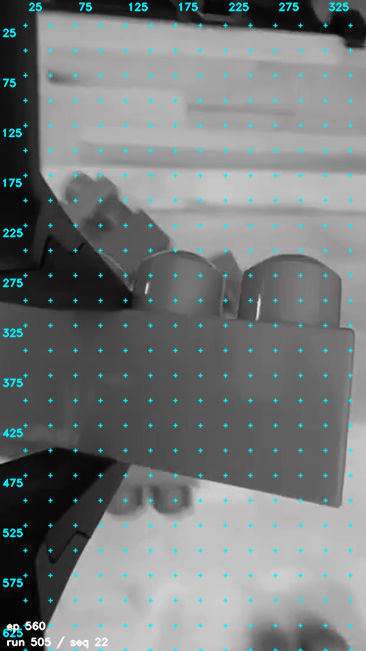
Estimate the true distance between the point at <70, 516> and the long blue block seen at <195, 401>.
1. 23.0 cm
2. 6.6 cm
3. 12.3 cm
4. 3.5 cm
4

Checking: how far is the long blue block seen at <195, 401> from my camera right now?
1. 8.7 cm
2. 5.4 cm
1

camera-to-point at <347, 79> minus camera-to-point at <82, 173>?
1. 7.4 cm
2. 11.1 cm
2

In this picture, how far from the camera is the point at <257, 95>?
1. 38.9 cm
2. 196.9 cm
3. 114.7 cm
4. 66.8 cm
1

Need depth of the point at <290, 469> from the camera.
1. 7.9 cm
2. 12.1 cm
1

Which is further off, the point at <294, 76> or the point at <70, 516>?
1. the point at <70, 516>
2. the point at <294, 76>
2

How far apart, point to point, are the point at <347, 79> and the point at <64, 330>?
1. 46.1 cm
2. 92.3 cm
1

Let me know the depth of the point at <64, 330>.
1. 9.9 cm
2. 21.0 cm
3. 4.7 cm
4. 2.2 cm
1

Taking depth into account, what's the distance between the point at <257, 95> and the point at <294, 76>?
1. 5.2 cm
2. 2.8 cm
1

